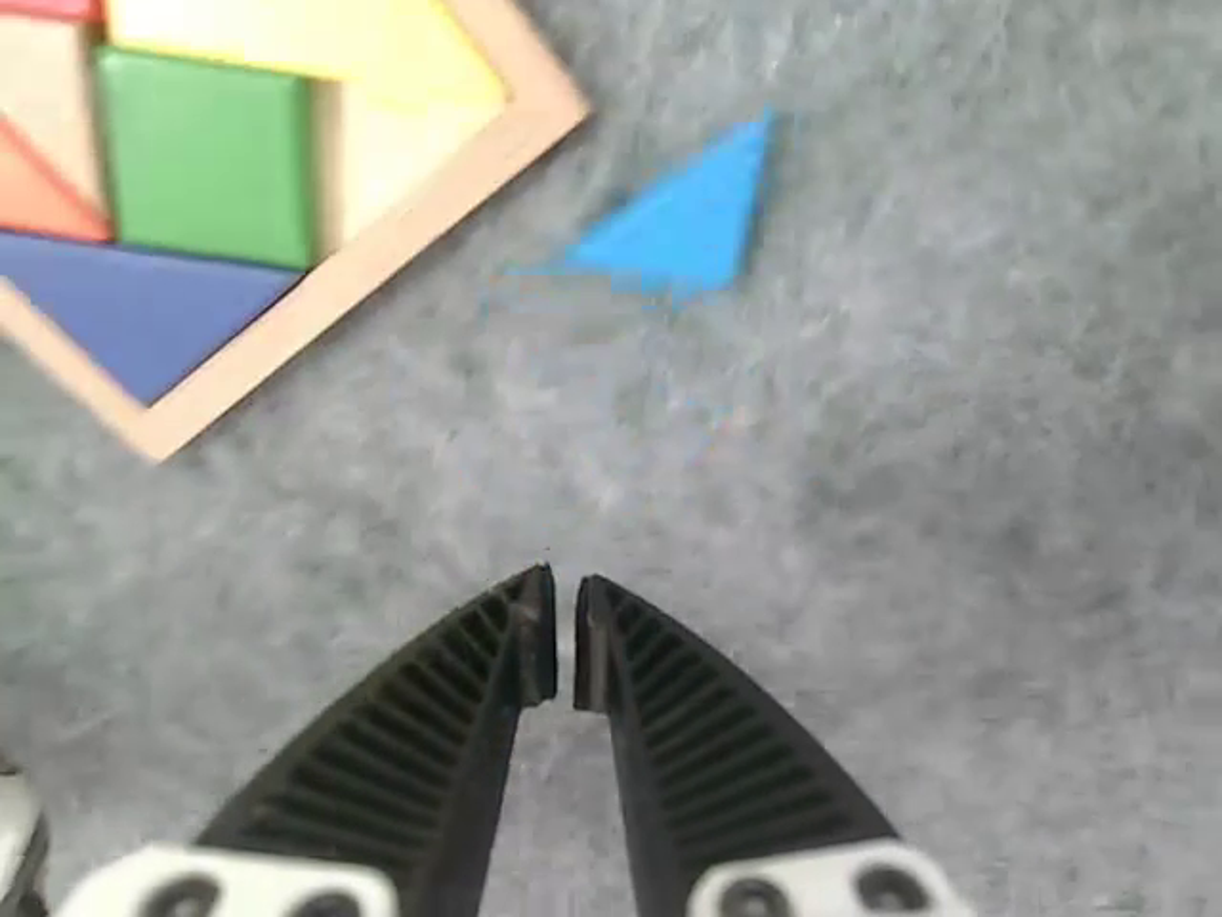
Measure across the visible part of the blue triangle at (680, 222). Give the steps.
Physical span: about 2.6 cm
Opposite edges: (654, 182), (723, 288)
Span in the image = sqrt((723 - 654)^2 + (288 - 182)^2) = 126 px
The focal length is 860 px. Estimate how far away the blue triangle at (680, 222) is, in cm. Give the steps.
Distance from the camera = focal length * physical span / span in the image = 860 * 2.6 / 126 = 17.7 cm
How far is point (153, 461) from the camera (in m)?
0.198
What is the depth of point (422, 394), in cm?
19.0
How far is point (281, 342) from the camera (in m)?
0.177
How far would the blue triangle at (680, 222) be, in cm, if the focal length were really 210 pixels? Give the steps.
Distance from the camera = focal length * physical span / span in the image = 210 * 2.6 / 126 = 4.3 cm
